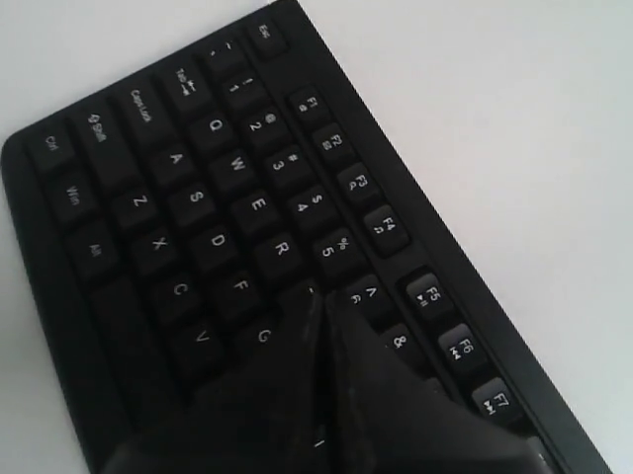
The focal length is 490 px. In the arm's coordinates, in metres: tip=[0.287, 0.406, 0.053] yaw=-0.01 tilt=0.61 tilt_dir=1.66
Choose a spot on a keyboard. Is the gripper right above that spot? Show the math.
Keyboard: at (227, 182)
Going straight down, the gripper lands at: (326, 351)
Error right in the picture ≈ -0.038 m
Error up in the picture ≈ 0.060 m
Picture right, in the arm's axes = (cos(yaw), sin(yaw)) = (cos(-0.01), sin(-0.01)) = (1.000, -0.010)
Picture up, in the arm's axes = (-sin(yaw), cos(yaw)) = (0.010, 1.000)
Move = error right × picture right + error up × picture up = -0.038 × (1.000, -0.010) + 0.060 × (0.010, 1.000) = (-0.037, 0.060) m
Target = tip + move = (0.287, 0.406) + (-0.037, 0.060) = (0.250, 0.466) m
Length of the move = √((-0.037)² + 0.060²) = 0.070 m
Lined up (within 0.02 m)? 0.070 ≥ 0.02, so no
